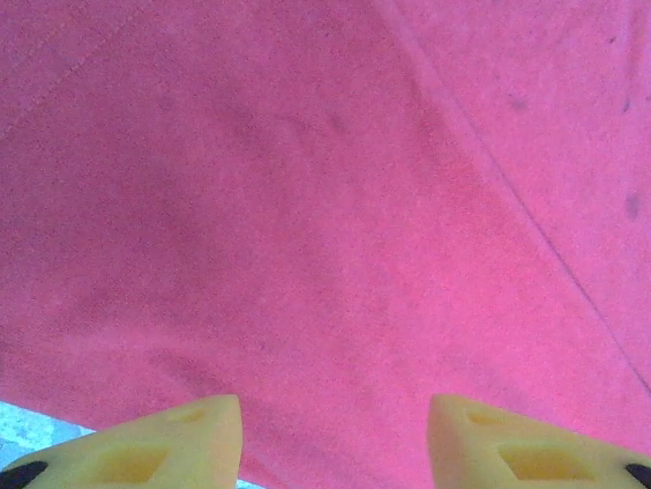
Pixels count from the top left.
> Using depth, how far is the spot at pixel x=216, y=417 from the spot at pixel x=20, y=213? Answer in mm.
About 73 millimetres apart.
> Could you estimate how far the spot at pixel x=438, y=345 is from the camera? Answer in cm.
About 16.7 centimetres from the camera.
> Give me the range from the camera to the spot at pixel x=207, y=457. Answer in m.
I'd estimate 0.071 metres.
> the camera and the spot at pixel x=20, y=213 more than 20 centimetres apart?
No
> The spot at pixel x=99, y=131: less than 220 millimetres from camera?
Yes
